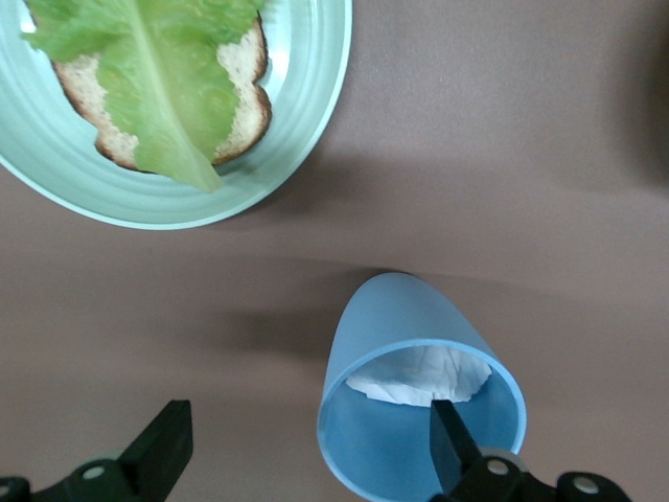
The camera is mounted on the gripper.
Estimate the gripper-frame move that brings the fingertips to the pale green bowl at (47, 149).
0.142 m to the left, 0.114 m up, 0.056 m forward
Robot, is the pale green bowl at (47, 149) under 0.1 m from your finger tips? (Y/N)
N
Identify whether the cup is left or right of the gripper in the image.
right
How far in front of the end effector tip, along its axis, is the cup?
approximately 0.024 m
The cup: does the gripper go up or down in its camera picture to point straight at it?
down
